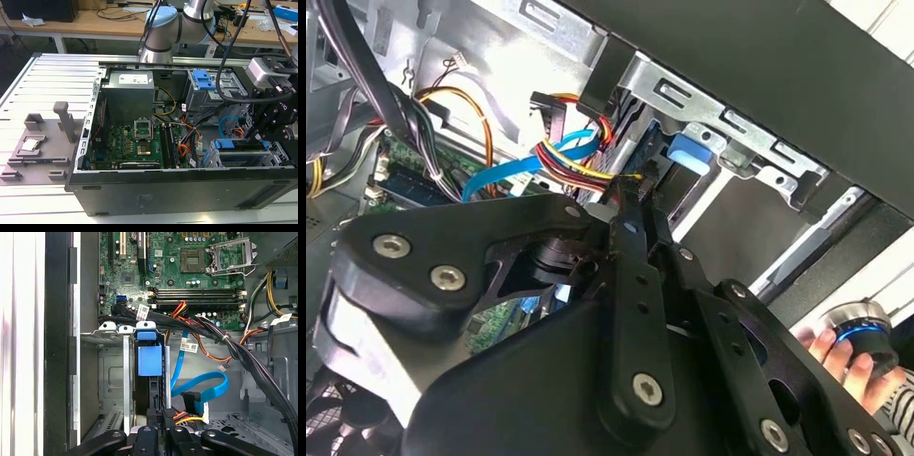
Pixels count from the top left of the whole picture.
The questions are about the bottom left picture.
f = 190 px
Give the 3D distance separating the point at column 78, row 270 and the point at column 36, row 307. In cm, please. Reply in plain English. distance from the point at column 78, row 270 to the point at column 36, row 307 is roughly 21.8cm
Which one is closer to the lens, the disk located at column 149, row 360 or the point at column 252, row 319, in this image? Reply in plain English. Comparing how far the disk located at column 149, row 360 and the point at column 252, row 319 are from the camera, the nearer is the disk located at column 149, row 360.
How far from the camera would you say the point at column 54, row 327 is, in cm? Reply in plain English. The point at column 54, row 327 is at a depth of 14.6cm.
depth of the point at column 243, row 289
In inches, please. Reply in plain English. From the lens, the point at column 243, row 289 is about 11.7in away.
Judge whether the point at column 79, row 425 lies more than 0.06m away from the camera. yes
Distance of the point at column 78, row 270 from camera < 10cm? no
